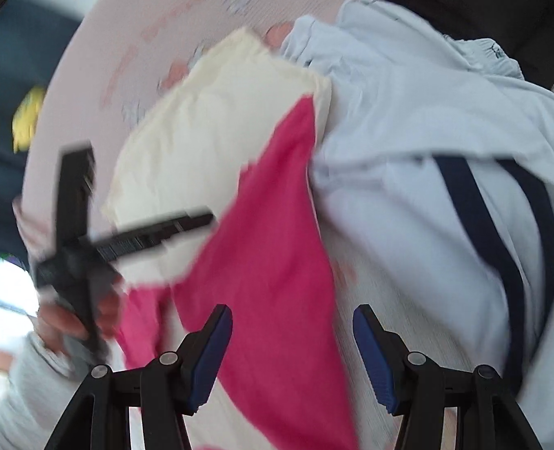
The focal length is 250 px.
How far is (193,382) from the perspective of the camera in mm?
61

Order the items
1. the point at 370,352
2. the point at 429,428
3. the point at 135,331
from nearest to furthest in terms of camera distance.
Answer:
the point at 429,428 → the point at 370,352 → the point at 135,331

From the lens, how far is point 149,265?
1.139 feet

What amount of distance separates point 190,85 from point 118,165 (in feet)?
0.785

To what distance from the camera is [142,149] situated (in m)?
0.426

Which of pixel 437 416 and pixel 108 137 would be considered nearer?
pixel 437 416

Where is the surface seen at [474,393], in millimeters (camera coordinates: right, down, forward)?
(56, 48, 42)

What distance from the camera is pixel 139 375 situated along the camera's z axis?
61 millimetres

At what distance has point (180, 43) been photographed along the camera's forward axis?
32.9 cm

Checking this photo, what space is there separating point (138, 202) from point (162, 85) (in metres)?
0.231

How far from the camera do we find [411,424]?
0.039 m

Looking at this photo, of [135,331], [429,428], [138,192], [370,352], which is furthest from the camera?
[138,192]

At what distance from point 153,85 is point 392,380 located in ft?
1.674

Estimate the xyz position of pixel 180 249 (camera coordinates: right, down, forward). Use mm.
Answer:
(-122, 30, 301)

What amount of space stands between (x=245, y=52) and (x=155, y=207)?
297mm

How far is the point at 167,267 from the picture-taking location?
308 mm

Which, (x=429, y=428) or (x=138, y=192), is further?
(x=138, y=192)

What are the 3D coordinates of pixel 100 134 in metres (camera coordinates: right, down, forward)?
(-0.373, -0.194, 0.405)

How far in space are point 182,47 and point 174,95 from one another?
0.300 ft

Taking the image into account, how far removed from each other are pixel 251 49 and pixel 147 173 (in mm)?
286

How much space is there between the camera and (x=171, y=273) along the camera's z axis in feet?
0.972

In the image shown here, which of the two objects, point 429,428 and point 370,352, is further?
point 370,352

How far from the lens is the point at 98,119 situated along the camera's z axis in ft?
1.257
